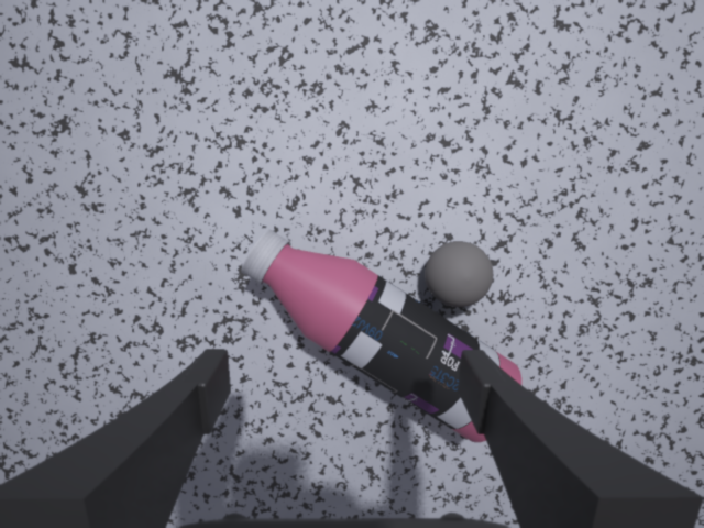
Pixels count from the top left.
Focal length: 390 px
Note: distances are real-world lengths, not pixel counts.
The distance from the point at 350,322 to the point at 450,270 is 63 mm.
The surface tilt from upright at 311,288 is 66°.
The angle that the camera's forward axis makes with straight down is 6°.
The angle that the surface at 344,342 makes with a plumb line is 64°.
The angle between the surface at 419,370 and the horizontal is 3°.
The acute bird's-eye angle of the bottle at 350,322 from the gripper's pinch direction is 32°.
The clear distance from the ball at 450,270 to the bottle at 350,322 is 7 mm.
